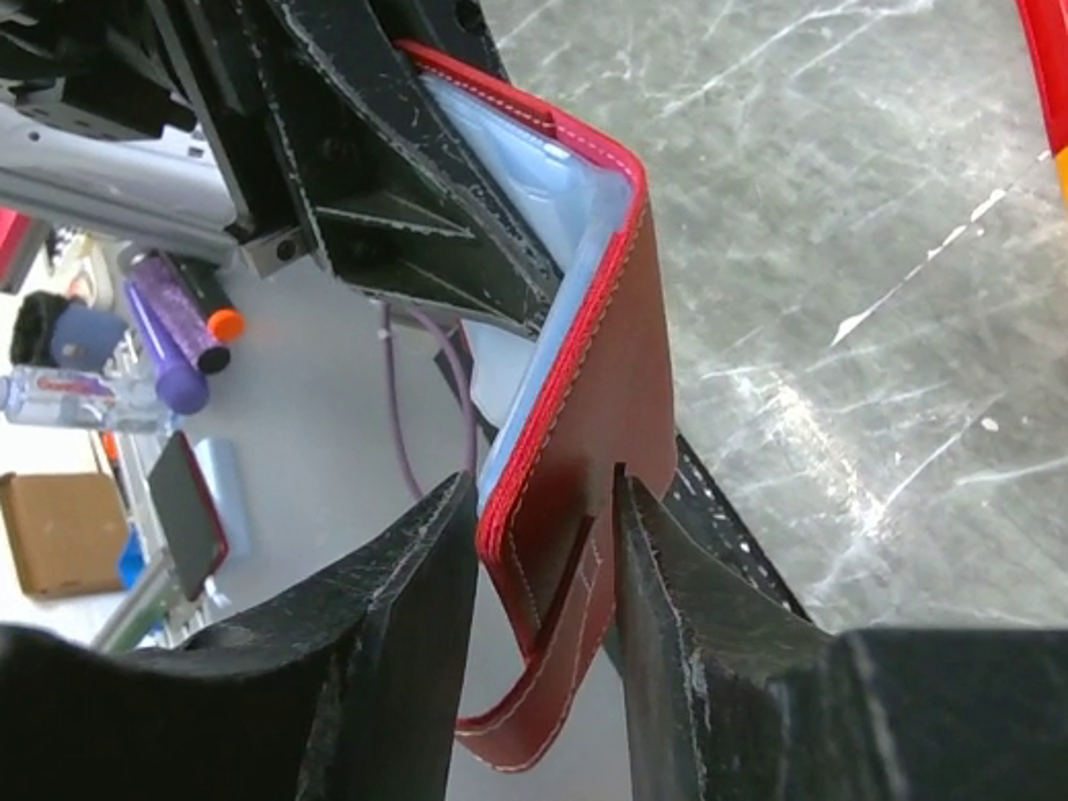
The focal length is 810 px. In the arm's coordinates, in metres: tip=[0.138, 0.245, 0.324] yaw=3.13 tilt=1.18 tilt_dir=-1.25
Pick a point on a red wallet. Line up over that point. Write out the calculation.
Red wallet: at (602, 415)
Where the gripper would land: (560, 493)
Offset right in the picture ≈ 0.007 m
Offset up in the picture ≈ 0.015 m
Picture right, in the arm's axes = (cos(yaw), sin(yaw)) = (cos(3.13), sin(3.13)) = (-1.000, 0.012)
Picture up, in the arm's axes = (-sin(yaw), cos(yaw)) = (-0.012, -1.000)
Move = offset right × picture right + offset up × picture up = 0.007 × (-1.000, 0.012) + 0.015 × (-0.012, -1.000) = (-0.007, -0.015) m
Goal = tip + move = (0.138, 0.245) + (-0.007, -0.015) = (0.131, 0.230) m
Length of the move = √((-0.007)² + (-0.015)²) = 0.017 m
Already lined up (within 0.02 m)? 0.017 < 0.02, so yes
